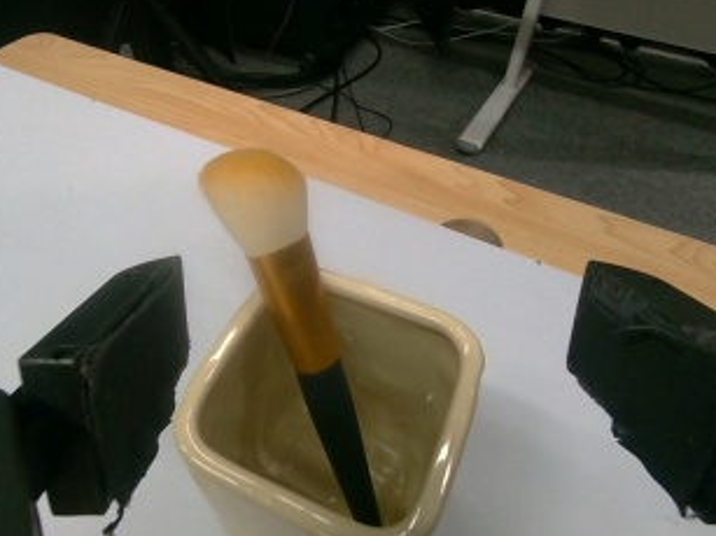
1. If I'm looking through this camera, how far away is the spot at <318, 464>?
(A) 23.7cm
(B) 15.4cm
(A)
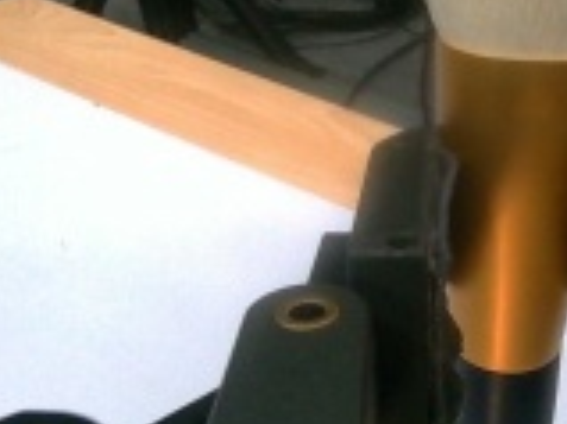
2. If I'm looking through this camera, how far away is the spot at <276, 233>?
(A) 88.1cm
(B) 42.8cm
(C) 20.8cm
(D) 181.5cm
(B)
